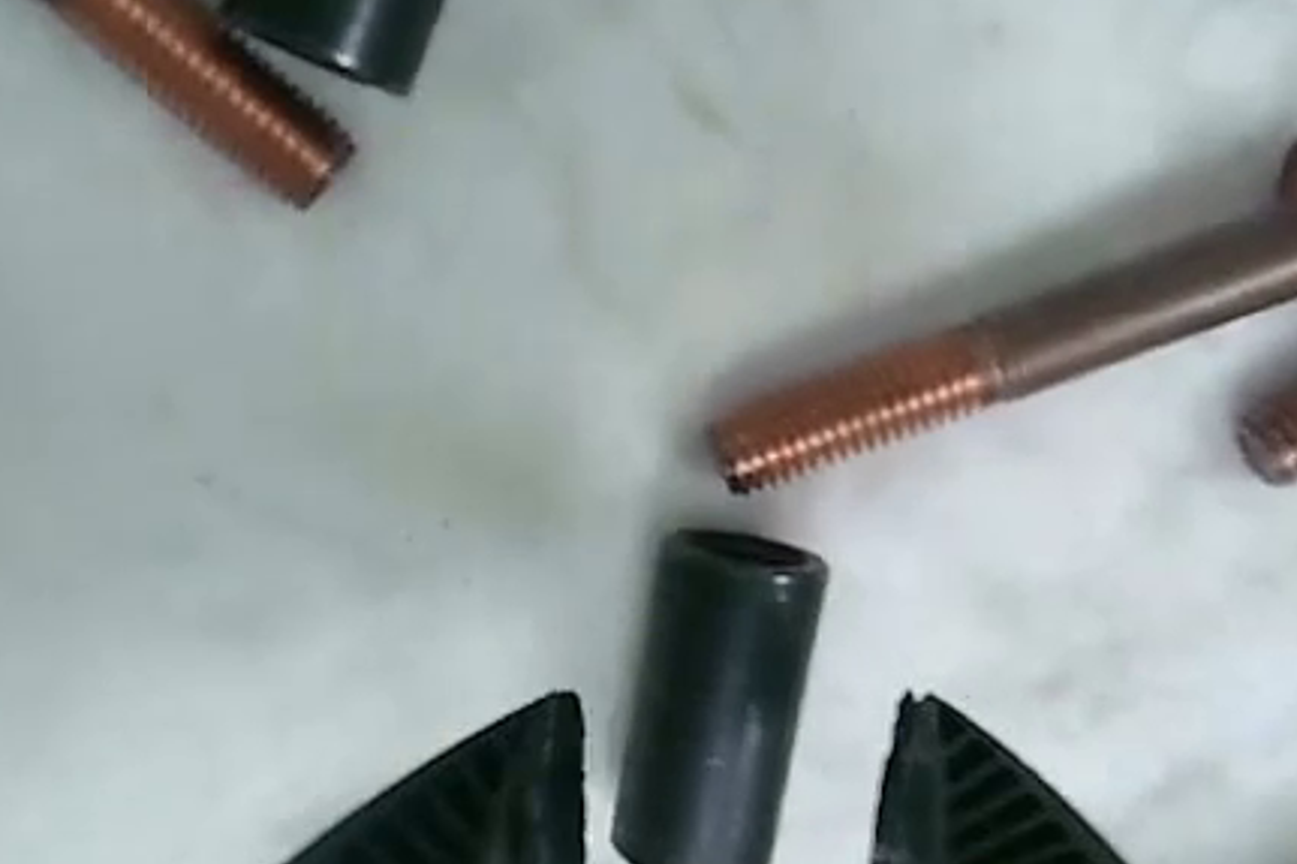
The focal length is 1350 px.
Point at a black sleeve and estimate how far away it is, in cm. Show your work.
Pixel: (723, 624)
Endpoints: (632, 692), (794, 725)
Span in pixels = √((794 - 632)² + (725 - 692)²) = 165 px
Actual span ≈ 1.8 cm
Depth = focal length × actual span / span in pixels = 1350 × 1.8 / 165 = 14.7 cm
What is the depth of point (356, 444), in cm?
14.2
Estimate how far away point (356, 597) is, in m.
0.15
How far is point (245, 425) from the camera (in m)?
0.14
